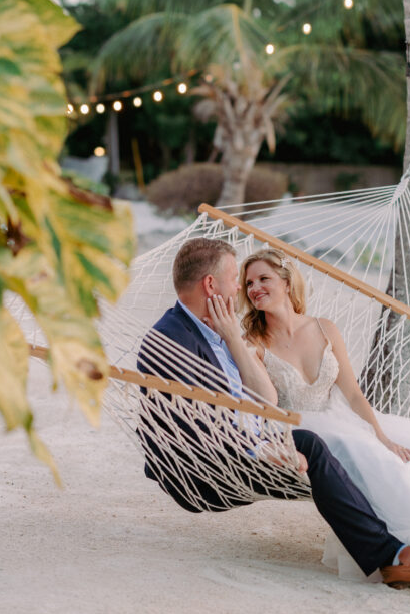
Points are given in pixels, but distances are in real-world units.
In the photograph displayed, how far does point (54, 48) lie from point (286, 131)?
14.5 m

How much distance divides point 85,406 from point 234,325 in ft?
4.61

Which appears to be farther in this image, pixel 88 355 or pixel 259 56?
pixel 259 56

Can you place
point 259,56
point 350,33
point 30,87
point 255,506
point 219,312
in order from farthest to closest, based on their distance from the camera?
point 350,33 > point 259,56 > point 255,506 > point 219,312 > point 30,87

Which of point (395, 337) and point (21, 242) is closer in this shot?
point (21, 242)

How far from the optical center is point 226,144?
34.3ft

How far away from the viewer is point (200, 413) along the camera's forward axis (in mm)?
2028

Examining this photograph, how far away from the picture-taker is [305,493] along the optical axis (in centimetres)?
213

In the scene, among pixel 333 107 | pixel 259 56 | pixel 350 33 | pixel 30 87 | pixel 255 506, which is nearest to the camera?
pixel 30 87

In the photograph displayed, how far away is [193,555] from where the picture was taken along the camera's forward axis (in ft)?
7.63

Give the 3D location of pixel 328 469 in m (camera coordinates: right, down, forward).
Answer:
(0.25, 0.33, 2.04)

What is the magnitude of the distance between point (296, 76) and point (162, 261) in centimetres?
840

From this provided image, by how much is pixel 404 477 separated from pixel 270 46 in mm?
6929

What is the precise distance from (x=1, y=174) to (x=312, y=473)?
1.42 m

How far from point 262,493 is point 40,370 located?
318 centimetres

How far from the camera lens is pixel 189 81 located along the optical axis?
12.3 meters

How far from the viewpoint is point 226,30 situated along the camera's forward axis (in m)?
8.94

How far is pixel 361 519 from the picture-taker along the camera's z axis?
6.71ft

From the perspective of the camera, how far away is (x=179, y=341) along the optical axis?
2262 mm

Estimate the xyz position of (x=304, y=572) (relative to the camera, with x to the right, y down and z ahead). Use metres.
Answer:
(0.22, 0.58, 2.20)

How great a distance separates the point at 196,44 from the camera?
9.24 metres

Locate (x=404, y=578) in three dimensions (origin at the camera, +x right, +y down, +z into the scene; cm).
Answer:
(40, 55, 203)

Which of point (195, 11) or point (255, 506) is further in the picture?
point (195, 11)
